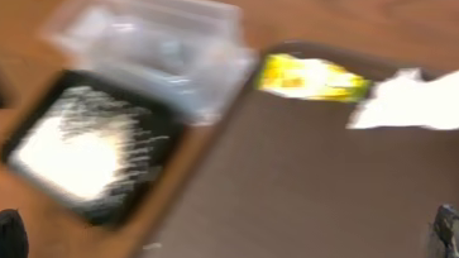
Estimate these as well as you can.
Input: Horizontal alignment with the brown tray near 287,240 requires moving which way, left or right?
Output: Right
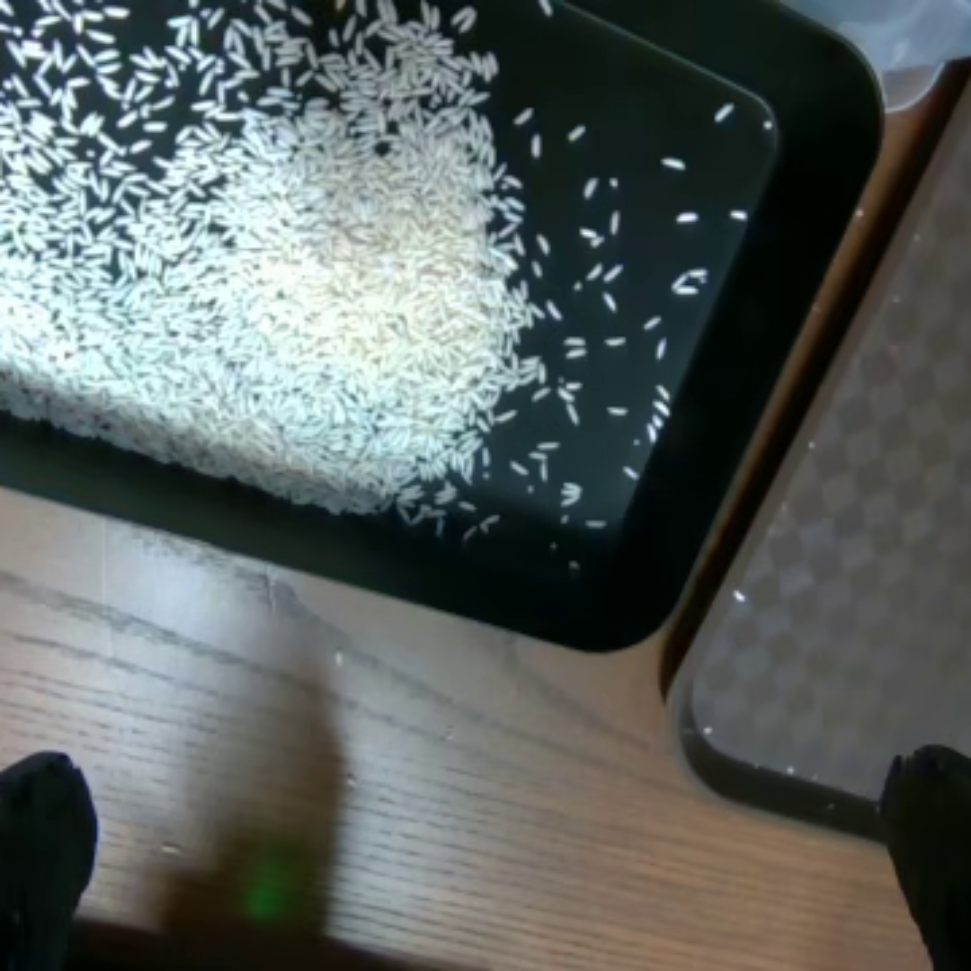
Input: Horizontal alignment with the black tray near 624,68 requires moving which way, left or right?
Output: Right
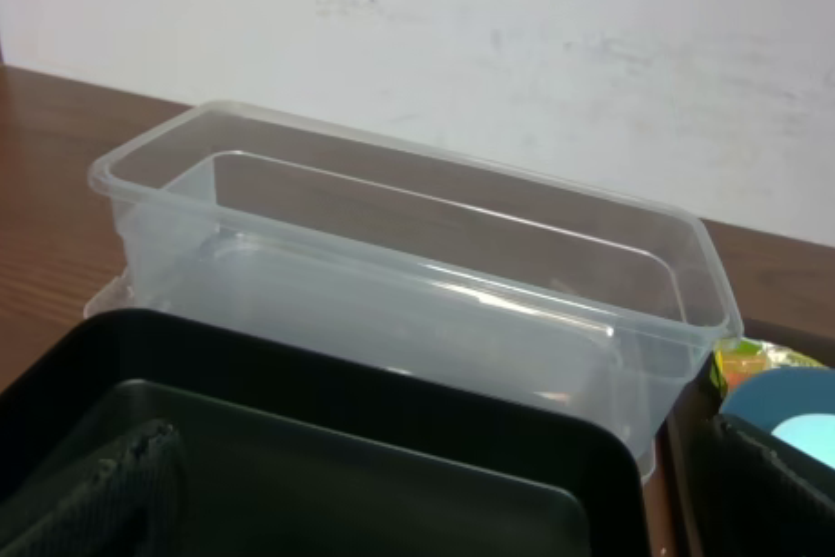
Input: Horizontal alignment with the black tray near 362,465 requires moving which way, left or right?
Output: Left
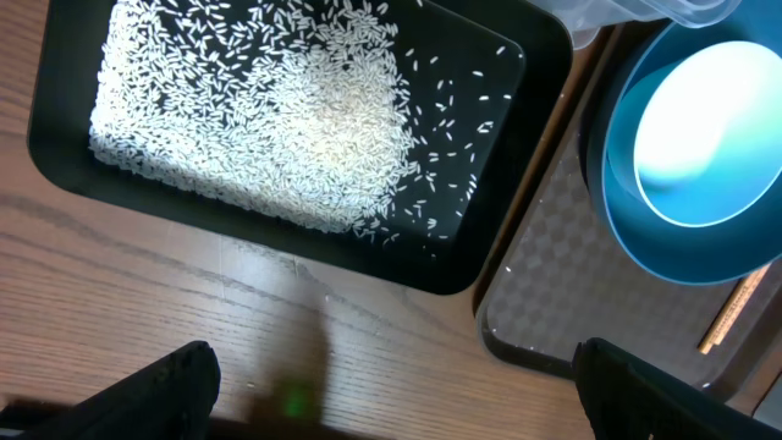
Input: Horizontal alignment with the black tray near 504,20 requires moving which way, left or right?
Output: Right
